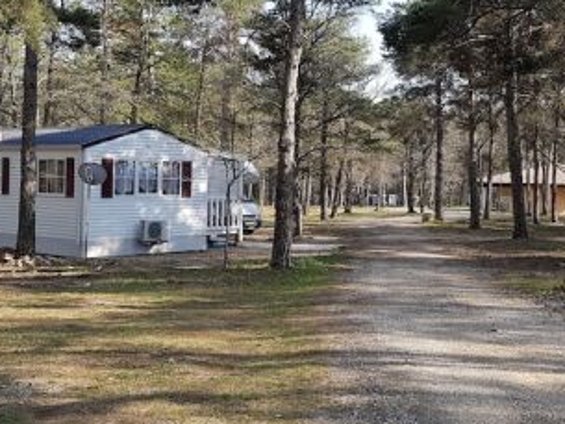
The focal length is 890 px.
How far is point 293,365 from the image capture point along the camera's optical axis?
7935 mm

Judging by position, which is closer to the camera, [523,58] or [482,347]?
[482,347]

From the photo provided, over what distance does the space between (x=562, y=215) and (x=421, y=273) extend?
44.0 meters

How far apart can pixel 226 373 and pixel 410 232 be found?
27.0m

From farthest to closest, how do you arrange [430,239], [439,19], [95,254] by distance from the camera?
1. [430,239]
2. [95,254]
3. [439,19]

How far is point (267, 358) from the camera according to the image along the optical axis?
8.37m

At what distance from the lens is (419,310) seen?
37.4 ft

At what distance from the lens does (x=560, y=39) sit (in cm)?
2522

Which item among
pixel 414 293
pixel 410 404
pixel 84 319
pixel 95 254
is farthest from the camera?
pixel 95 254

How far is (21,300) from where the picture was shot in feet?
42.8

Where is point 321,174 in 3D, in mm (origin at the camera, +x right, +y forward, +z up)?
(1935, 43613, 1829)

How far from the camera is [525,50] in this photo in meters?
24.0

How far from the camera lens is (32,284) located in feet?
50.5

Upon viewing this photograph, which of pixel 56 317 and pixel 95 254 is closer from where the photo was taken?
pixel 56 317

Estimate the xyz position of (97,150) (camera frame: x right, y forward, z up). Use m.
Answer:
(-4.45, 21.84, 1.49)

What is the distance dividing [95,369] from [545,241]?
21.3 metres

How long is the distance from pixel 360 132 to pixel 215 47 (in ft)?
24.9

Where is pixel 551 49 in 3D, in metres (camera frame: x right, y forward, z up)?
(7.72, 24.80, 4.68)

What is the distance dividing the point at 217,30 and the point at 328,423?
115ft

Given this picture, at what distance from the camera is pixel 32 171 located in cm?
2047

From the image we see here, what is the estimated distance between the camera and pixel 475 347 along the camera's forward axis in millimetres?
8637

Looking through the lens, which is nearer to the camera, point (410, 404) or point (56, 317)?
point (410, 404)

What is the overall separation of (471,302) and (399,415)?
21.0 ft
